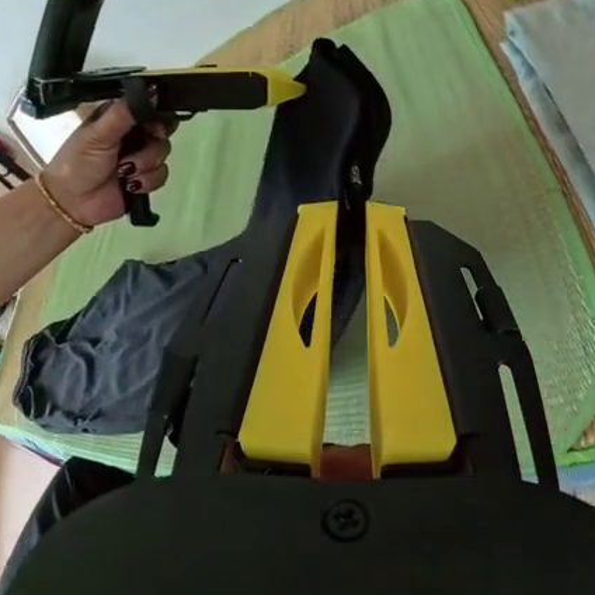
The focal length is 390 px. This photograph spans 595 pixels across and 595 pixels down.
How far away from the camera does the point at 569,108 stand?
30.9cm

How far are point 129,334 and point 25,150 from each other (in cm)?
107.3

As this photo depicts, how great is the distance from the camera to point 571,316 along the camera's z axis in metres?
0.297

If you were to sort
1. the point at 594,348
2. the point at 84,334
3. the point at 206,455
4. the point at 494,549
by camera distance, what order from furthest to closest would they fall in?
1. the point at 84,334
2. the point at 594,348
3. the point at 206,455
4. the point at 494,549

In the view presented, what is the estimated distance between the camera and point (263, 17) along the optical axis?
90.0 cm

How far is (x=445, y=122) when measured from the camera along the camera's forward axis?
444 millimetres

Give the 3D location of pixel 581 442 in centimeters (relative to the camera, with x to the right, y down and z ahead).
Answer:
(22.8, 13.2, 26.7)

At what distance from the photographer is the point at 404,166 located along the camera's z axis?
1.512 feet

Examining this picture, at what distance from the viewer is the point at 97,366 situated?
2.305 feet

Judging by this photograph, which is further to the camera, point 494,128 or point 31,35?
point 31,35

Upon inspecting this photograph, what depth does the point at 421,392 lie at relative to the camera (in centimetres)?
7.1

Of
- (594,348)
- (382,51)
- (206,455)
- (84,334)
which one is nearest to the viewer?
(206,455)

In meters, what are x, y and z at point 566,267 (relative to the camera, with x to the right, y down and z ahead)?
(0.247, -0.019, 0.311)

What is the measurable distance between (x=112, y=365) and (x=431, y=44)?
76.1 cm

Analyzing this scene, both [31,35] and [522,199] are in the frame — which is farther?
[31,35]

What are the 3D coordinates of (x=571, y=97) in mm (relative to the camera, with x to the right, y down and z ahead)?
(284, -198, 307)

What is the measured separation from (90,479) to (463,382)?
755mm

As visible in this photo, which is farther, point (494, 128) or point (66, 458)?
point (66, 458)

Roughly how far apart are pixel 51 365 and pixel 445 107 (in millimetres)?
938

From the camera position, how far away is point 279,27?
0.816 metres

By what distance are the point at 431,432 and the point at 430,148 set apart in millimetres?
457

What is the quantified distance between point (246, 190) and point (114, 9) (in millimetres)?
747

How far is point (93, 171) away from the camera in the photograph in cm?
27.4
